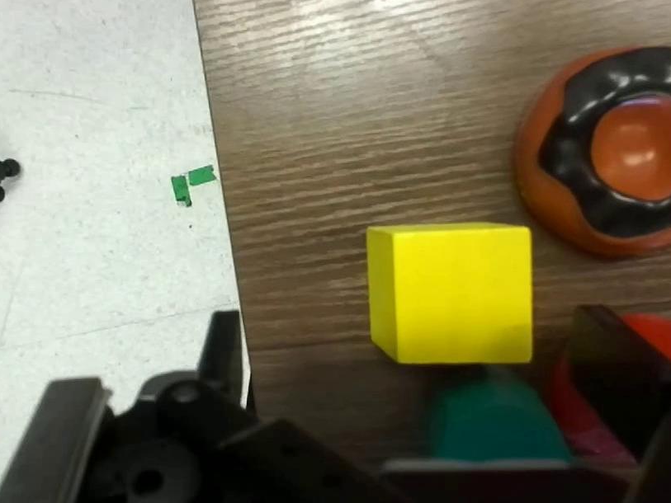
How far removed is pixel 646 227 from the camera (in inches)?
6.90

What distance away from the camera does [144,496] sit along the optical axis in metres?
0.110

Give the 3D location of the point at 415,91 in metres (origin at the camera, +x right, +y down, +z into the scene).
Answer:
(0.026, -0.052, 0.201)

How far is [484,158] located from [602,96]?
40 mm

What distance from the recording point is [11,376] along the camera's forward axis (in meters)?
0.981

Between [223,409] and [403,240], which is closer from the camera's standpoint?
[223,409]

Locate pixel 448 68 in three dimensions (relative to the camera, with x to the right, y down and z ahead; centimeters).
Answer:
(3.6, -5.9, 19.9)

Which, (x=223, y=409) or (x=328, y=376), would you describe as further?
(x=328, y=376)

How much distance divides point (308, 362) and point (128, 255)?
804 millimetres

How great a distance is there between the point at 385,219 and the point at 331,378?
59 mm

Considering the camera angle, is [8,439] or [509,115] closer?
[509,115]

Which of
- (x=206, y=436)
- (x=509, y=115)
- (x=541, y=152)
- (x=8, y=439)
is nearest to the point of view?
(x=206, y=436)

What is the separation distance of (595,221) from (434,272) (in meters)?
0.047

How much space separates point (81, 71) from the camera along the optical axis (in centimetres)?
93.1

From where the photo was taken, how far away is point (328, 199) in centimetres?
20.7

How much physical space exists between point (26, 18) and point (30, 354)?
1.780 feet

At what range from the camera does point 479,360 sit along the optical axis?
7.12 inches

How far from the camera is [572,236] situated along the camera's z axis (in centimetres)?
18.6

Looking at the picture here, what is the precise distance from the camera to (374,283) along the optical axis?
201 millimetres

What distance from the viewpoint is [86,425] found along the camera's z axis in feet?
0.325

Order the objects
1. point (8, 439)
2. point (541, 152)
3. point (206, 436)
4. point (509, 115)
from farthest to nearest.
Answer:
point (8, 439), point (509, 115), point (541, 152), point (206, 436)

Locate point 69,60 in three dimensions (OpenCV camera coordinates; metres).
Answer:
(-0.417, -0.300, 0.931)

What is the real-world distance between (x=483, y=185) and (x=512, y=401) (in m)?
0.070
